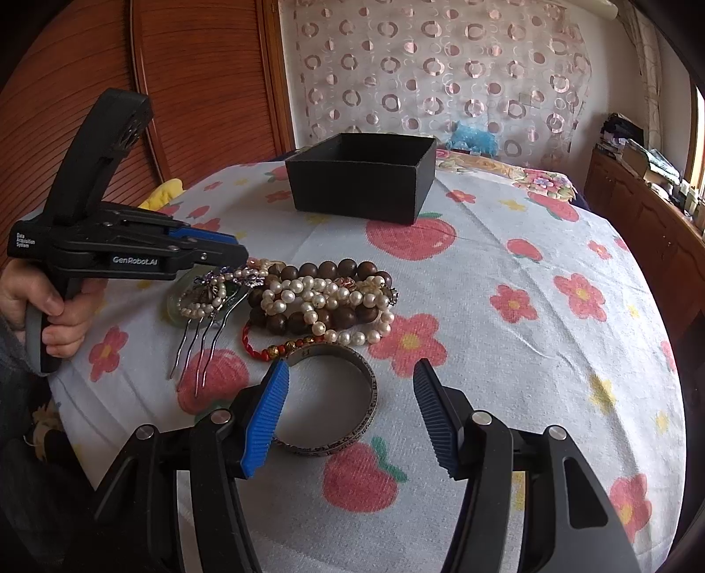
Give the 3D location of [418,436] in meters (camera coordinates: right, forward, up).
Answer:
(0.031, 0.112, -0.065)

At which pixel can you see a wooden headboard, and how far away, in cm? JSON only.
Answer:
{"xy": [198, 88], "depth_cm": 68.7}

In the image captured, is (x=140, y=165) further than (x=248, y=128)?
No

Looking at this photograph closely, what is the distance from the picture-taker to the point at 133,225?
0.489 feet

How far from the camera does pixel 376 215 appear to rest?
240 mm

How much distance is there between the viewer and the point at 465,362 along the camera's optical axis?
0.14 meters

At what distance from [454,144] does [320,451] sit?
6.901 feet

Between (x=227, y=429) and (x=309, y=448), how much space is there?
0.198 ft

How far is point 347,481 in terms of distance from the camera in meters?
0.10

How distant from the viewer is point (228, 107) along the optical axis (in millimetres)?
866

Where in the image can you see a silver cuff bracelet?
(348,397)

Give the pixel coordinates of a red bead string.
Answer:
(273, 351)

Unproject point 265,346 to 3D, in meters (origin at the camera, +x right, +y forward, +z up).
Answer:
(-0.052, 0.155, -0.029)

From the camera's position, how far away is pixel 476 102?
1.43m

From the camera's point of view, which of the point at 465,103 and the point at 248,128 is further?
the point at 465,103

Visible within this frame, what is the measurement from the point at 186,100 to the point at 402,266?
3.507 feet

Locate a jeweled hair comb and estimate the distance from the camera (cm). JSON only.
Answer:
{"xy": [212, 318], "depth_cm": 15.7}

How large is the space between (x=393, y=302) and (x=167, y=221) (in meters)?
0.18

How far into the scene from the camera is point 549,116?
119.3 centimetres

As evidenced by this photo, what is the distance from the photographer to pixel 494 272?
0.608 feet

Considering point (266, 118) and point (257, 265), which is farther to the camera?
point (266, 118)
